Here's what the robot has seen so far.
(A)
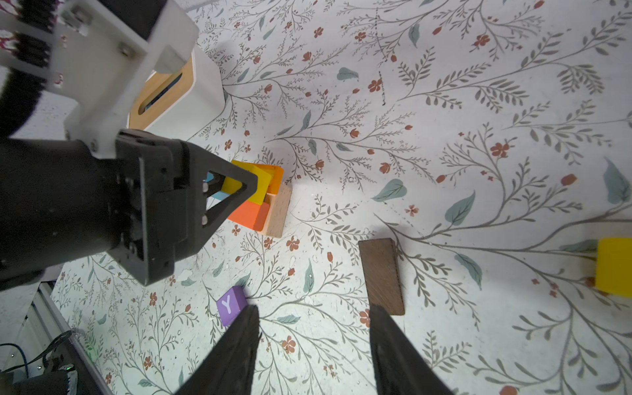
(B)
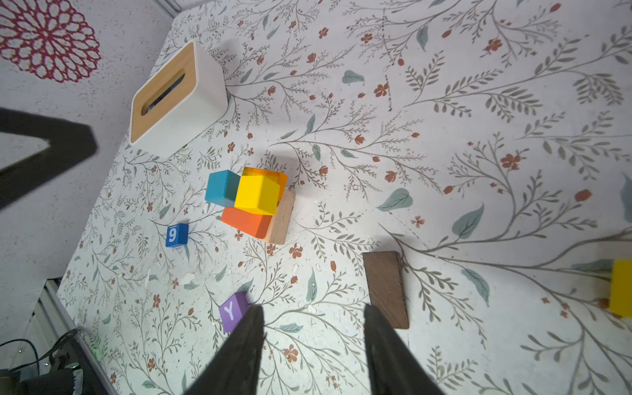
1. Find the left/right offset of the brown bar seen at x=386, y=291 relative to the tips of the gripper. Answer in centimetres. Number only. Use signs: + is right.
6.4
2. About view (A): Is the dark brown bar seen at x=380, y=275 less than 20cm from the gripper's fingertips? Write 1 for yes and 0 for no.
1
